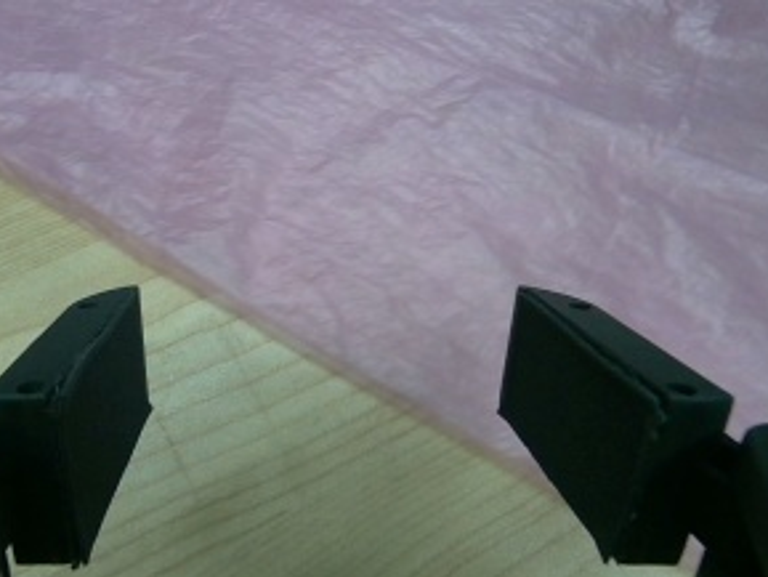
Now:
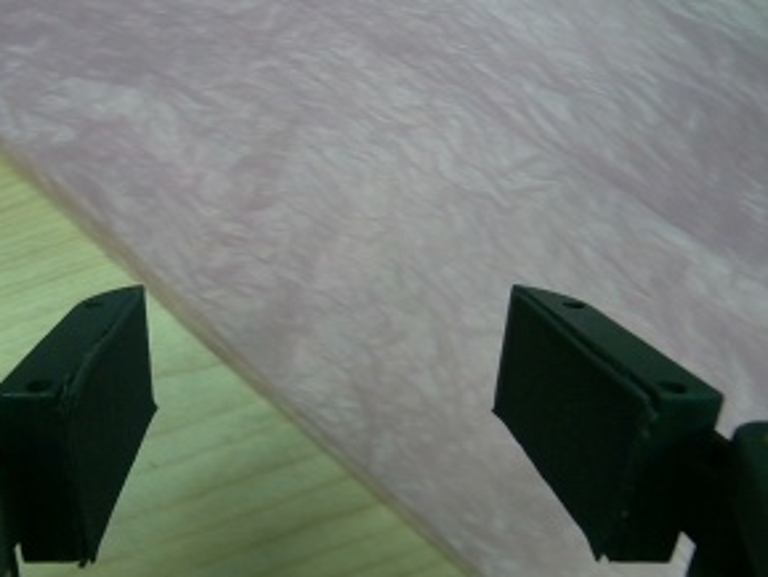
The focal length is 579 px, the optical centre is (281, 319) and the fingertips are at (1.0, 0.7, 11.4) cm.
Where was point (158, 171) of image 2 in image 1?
[107, 139]
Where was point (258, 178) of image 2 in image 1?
[202, 132]
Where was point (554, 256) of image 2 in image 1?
[486, 155]
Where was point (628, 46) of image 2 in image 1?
out of view
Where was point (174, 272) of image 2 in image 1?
[135, 220]
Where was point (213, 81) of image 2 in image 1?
[148, 58]
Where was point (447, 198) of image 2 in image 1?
[379, 123]
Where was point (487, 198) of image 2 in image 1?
[416, 116]
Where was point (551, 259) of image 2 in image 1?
[484, 158]
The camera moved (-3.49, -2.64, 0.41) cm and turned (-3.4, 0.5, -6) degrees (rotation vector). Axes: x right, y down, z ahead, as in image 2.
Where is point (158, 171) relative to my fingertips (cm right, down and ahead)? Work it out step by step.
Same point in image 1: (107, 139)
Lens distortion: small
Corrected for the turn = (107, 139) rotated by (3.4, -0.5, 6) degrees = (120, 82)
Parallax in y = 82 - 171 = -89 px
Pixels from centre = 82 - 319 = -237 px
Depth = (focal length · move down - pixels from centre · move ahead) / parallax = (579 · (-2.64) - (-237) · 0.41) / (-89) = (-1528.56 - (-97.17)) / (-89) = -1431.39 / (-89) = 16.1 cm
Right of the camera = (x - centre x) · depth / focal length = (158 - 281) · 16.1 / 579 = -3.4 cm
Down from the camera = (y - centre y) · depth / focal length = (171 - 319) · 16.1 / 579 = -4.1 cm
From the fingertips = (right, down, depth) - fingertips = (-3.4, -4.1, 16.1) - (1.0, 0.7, 11.4) = (-4.4, -4.8, 4.7) cm
Is that point where the fingertips would close? no
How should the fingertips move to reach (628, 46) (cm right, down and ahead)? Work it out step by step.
Same point in image 1: out of view, so can't triangulate
Depth ≈ 19.7 cm
Right of the camera = (x - centre x) · depth / focal length = (628 - 281) · 19.7 / 579 = 11.8 cm
Down from the camera = (y - centre y) · depth / focal length = (46 - 319) · 19.7 / 579 = -9.3 cm
From the fingertips = (right, down, depth) - fingertips = (11.8, -9.3, 19.7) - (1.0, 0.7, 11.4) = (10.8, -10.0, 8.3) cm
Is that point where the fingertips would close? no
